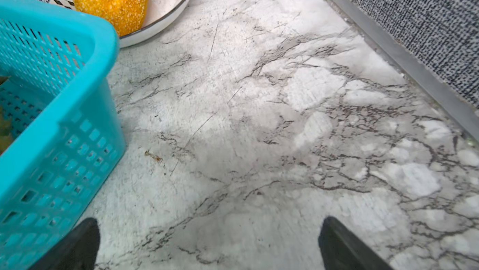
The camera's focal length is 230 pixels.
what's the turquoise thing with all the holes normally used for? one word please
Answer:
storage
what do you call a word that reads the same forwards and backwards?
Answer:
it's called a palindrome.
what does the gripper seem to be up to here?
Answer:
it seems to be hovering over a marbled surface, maybe about to pick up or place something.
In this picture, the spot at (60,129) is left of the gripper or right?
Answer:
left
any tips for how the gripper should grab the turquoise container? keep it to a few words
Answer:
grip it gently by the rim
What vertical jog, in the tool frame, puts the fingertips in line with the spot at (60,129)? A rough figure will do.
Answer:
32 millimeters up
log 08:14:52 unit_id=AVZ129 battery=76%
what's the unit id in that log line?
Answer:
the unit id is AVZ129.
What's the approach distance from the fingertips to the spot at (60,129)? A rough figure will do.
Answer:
about 23 millimeters
